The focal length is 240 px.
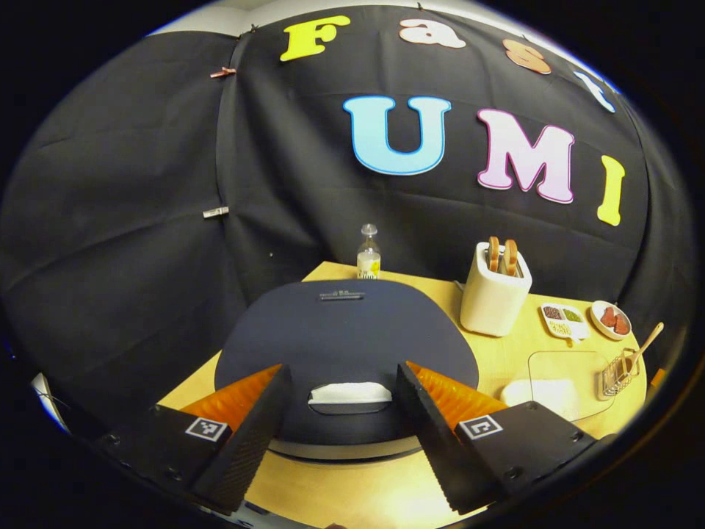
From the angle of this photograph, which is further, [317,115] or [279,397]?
[317,115]

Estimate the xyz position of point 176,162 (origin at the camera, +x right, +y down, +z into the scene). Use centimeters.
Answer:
(-57.0, -38.3, 53.2)

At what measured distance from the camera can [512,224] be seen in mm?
582

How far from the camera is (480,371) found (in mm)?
346

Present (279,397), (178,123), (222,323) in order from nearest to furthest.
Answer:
(279,397) → (178,123) → (222,323)

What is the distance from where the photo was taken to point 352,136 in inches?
23.68

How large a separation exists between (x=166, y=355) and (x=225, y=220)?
616mm

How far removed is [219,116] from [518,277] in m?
1.11

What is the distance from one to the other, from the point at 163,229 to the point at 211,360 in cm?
50.1

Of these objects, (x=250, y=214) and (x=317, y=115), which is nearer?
(x=317, y=115)

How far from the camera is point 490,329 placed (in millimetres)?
421

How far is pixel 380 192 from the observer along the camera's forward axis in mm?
653

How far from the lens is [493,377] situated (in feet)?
1.07

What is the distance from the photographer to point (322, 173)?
0.67 metres

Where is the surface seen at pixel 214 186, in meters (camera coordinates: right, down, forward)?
(-0.509, -0.334, 0.718)

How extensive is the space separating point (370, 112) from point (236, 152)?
504 millimetres

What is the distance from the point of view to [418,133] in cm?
55.1
